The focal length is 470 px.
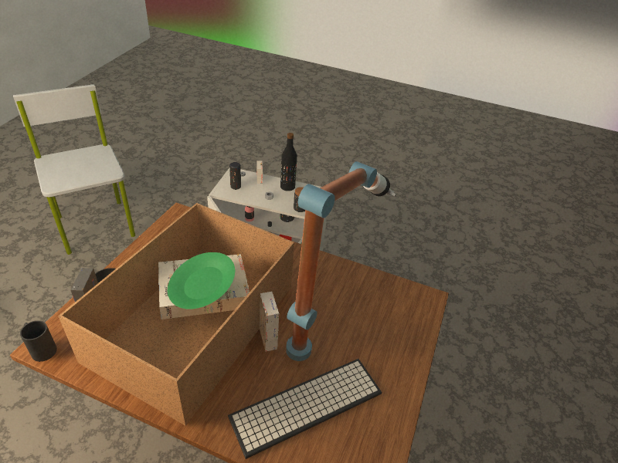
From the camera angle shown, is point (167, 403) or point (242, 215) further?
point (242, 215)

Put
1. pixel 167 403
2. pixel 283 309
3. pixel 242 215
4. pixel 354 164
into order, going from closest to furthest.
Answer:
pixel 167 403 < pixel 354 164 < pixel 283 309 < pixel 242 215

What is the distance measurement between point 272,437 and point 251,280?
59.6 cm

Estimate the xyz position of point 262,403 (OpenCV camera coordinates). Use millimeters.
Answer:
(-133, 489, 1336)

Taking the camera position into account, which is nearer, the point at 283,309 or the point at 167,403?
the point at 167,403

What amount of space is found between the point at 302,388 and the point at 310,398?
4.0 centimetres

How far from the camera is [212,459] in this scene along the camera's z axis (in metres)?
1.995

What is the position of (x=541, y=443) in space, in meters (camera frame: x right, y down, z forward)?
(1.066, 0.974, 2.155)

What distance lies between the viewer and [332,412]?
52.50 inches

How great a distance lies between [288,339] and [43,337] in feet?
2.352

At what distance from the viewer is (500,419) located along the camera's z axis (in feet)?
7.321

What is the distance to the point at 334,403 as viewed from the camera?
135.2cm

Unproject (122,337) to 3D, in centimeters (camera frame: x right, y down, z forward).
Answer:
(-59.1, 33.6, 148.6)

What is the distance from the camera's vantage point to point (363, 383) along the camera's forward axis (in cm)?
141.0

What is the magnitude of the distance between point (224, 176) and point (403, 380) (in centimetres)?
143.6

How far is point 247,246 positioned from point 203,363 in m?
0.527

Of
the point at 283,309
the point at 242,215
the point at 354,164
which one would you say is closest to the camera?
the point at 354,164

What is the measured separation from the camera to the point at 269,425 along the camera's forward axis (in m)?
1.288

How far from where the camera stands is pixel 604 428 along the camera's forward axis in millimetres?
2234

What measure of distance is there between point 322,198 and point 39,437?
1785 mm

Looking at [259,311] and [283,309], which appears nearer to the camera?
[259,311]

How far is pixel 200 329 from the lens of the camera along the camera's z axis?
1530 mm

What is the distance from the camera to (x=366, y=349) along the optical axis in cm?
152.1
